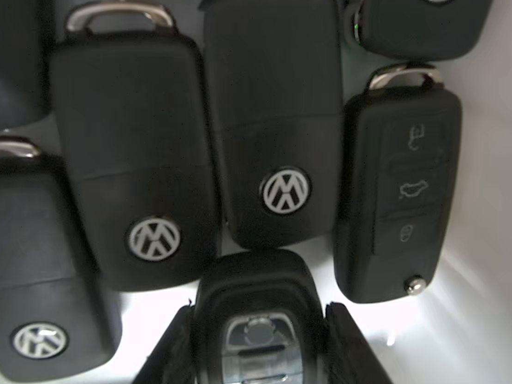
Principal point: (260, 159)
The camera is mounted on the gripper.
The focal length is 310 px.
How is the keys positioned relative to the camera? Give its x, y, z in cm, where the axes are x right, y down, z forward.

[-2.9, 0.1, 6.8]

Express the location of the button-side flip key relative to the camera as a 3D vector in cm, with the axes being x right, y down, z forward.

[3.8, 1.1, 8.3]

